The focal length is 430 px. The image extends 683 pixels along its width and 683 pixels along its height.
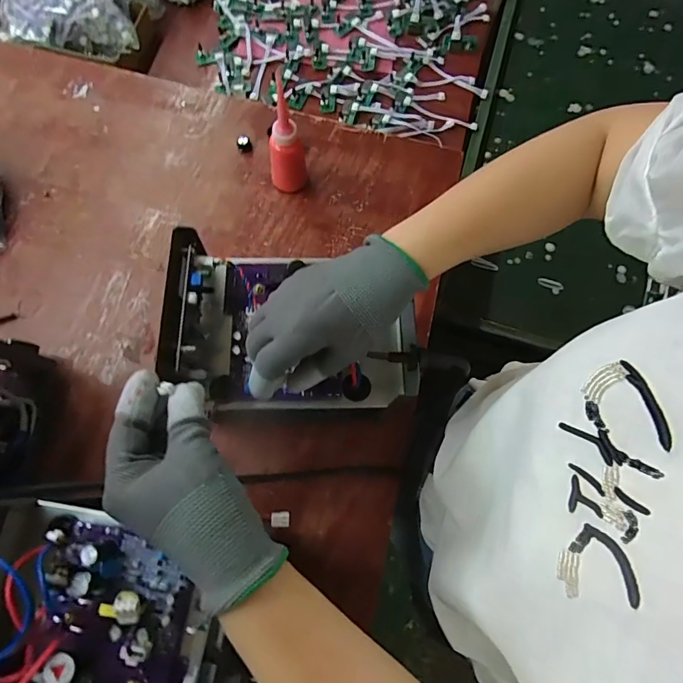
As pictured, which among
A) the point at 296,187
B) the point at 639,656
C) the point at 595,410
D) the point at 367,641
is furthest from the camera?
the point at 296,187

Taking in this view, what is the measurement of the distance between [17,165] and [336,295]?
58.6 centimetres

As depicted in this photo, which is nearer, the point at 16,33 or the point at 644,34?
the point at 16,33

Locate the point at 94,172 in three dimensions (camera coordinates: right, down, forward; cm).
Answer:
(-34.6, -23.7, 60.3)

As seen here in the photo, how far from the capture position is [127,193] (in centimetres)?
59.8

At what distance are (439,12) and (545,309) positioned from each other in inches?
22.92

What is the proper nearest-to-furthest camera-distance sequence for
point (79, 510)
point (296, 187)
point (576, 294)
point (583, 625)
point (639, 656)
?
1. point (639, 656)
2. point (583, 625)
3. point (79, 510)
4. point (296, 187)
5. point (576, 294)

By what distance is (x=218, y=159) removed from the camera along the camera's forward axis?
0.613m

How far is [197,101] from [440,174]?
378 mm

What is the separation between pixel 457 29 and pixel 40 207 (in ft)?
2.496

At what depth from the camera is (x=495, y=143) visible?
761mm

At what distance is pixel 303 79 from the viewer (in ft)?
2.487

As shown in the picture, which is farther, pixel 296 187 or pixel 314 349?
pixel 296 187

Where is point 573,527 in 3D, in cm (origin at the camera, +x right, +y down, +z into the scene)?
(11.6, 9.3, 21.5)

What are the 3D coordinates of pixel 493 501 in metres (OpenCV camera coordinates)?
(0.098, 0.103, 0.278)

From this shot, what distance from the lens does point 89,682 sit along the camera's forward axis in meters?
0.313

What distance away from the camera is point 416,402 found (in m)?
0.578

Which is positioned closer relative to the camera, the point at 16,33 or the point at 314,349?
the point at 314,349

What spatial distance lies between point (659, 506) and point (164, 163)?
65.4 centimetres

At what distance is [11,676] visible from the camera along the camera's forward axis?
11.73 inches

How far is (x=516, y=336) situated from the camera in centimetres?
66.0

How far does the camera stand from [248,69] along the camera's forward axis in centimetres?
76.0

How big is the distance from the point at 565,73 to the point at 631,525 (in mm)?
903
